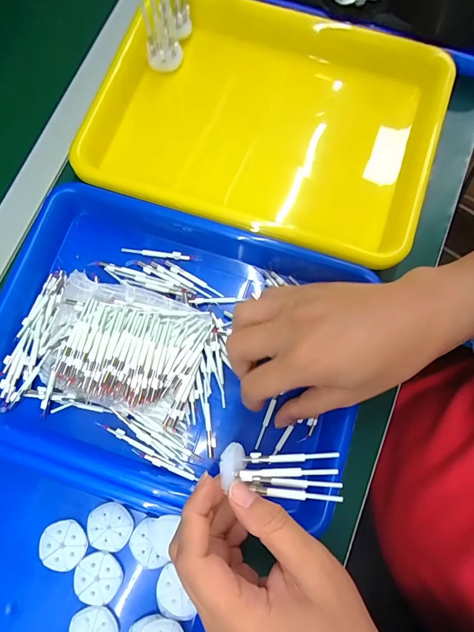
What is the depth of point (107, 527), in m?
0.299
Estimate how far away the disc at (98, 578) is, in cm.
29.2
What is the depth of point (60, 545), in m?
0.294
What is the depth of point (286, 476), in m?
0.229
